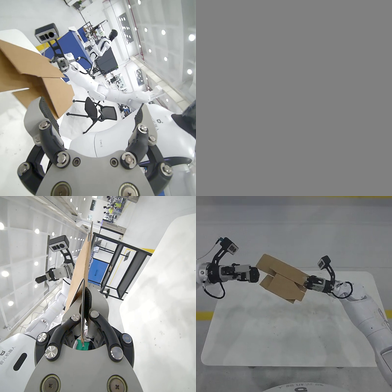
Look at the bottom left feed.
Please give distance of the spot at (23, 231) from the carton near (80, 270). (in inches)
roughly 172.3 inches
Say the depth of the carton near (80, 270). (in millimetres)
123 millimetres, roughly.
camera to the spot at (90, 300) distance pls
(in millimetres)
Approximately 106 millimetres.
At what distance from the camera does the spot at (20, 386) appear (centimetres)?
Depth: 26.0 centimetres.
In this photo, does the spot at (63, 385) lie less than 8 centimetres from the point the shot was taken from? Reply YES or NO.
YES.
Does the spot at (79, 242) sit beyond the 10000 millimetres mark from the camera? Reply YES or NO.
NO.
